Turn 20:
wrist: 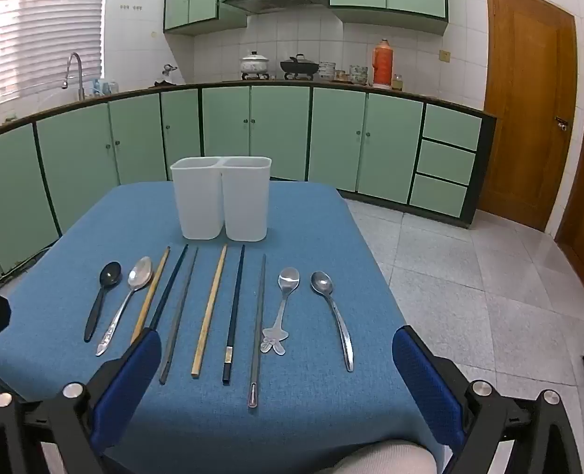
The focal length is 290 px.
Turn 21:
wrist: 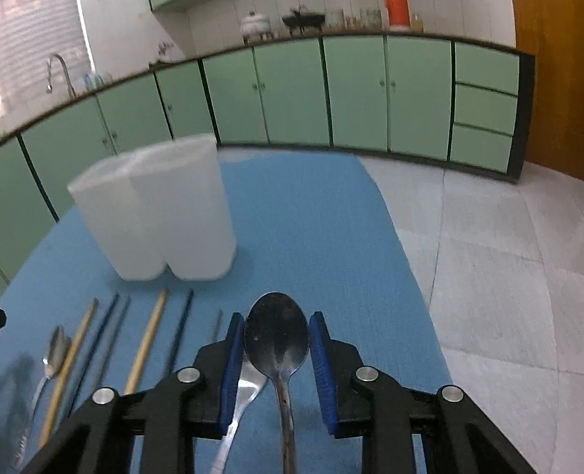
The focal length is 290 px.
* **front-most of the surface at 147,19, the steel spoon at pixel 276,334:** steel spoon at pixel 276,334
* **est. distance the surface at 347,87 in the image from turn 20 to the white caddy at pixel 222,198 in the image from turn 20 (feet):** 5.1
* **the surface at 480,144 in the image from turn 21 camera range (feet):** 4.3
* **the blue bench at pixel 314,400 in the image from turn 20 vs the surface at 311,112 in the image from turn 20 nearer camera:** blue bench at pixel 314,400 in the image from turn 20
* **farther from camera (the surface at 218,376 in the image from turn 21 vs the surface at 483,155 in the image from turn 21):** surface at 483,155 in the image from turn 21
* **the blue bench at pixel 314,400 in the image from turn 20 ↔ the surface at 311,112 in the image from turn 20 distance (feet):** 6.1
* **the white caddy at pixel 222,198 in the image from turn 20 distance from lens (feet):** 1.4
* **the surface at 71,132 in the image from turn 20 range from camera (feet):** 3.8
